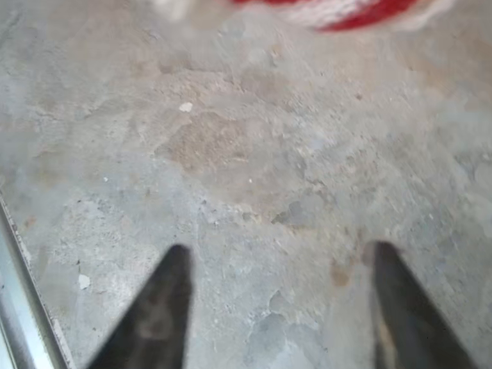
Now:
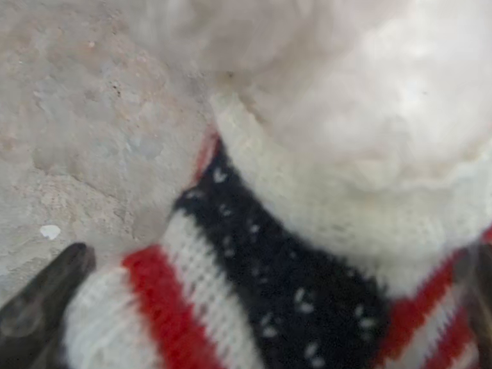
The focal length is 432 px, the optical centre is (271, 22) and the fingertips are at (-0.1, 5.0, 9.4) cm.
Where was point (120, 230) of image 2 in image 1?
[232, 90]
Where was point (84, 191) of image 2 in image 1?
[200, 75]
